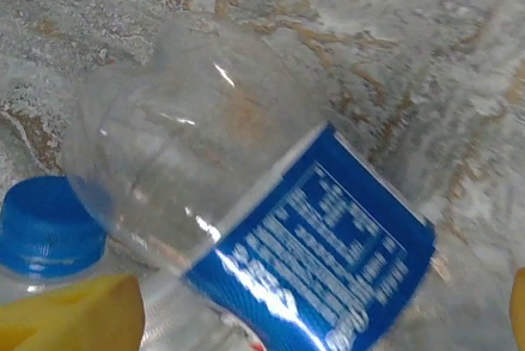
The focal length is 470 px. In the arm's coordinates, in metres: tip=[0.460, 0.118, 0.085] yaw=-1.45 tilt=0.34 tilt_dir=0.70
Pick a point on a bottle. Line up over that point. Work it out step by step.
Bottle: pixel (316, 280)
Going straight down, the gripper lands at: (333, 276)
Gap right in the picture ≈ -0.004 m
Gap up in the picture ≈ -0.001 m
Picture right, in the arm's axes = (cos(yaw), sin(yaw)) = (cos(-1.45), sin(-1.45)) = (0.121, -0.993)
Picture up, in the arm's axes = (-sin(yaw), cos(yaw)) = (0.993, 0.121)
Move = gap right × picture right + gap up × picture up = -0.004 × (0.121, -0.993) + (-0.001) × (0.993, 0.121) = (-0.001, 0.004) m
Goal = tip + move = (0.460, 0.118) + (-0.001, 0.004) = (0.459, 0.122) m
Distance to move = √((-0.001)² + 0.004²) = 0.004 m
Lined up to begin with (within 0.02 m)? 0.004 < 0.02, so yes
